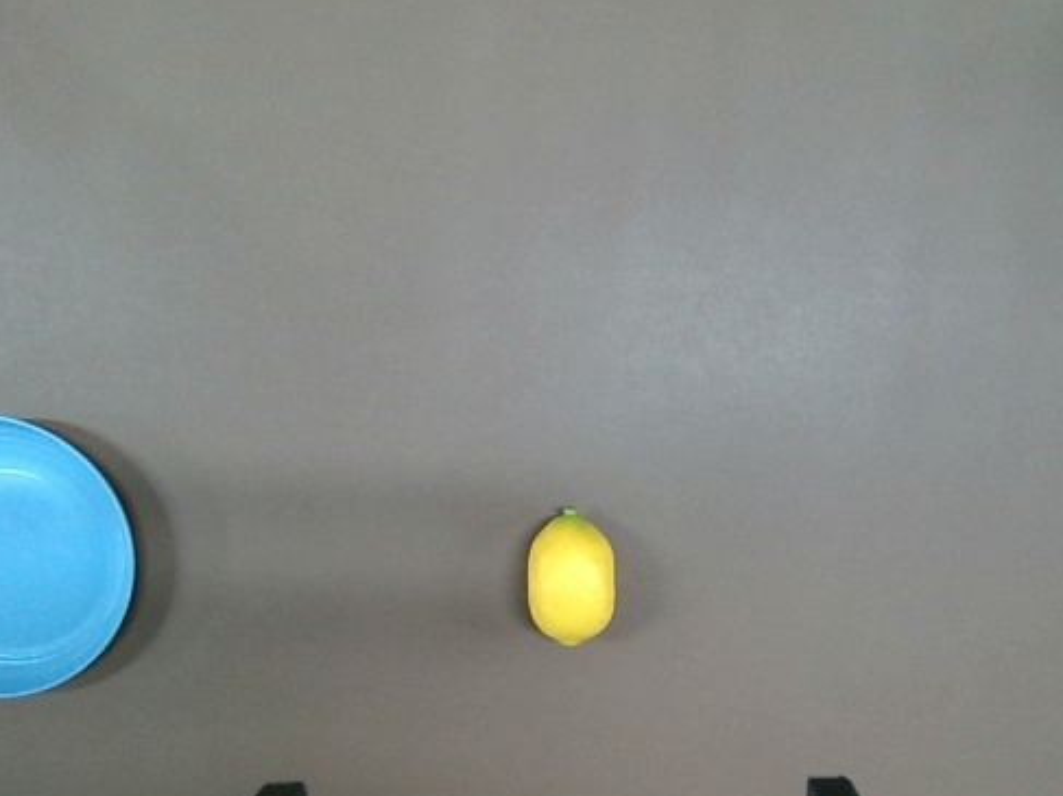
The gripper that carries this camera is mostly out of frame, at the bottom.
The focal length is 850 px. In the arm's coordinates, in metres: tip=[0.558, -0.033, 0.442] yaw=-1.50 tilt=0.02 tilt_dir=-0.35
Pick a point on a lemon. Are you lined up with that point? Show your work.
Lemon: pixel (570, 555)
Going straight down, the gripper lands at: (590, 506)
Gap right in the image ≈ -0.013 m
Gap up in the image ≈ -0.025 m
Image right, in the arm's axes = (cos(yaw), sin(yaw)) = (cos(-1.50), sin(-1.50)) = (0.071, -0.997)
Image up, in the arm's axes = (-sin(yaw), cos(yaw)) = (0.997, 0.071)
Move = gap right × image right + gap up × image up = -0.013 × (0.071, -0.997) + (-0.025) × (0.997, 0.071) = (-0.026, 0.011) m
Target = tip + move = (0.558, -0.033) + (-0.026, 0.011) = (0.532, -0.022) m
Distance to move = √((-0.026)² + 0.011²) = 0.028 m
Lined up (within 0.02 m)? 0.028 ≥ 0.02, so no
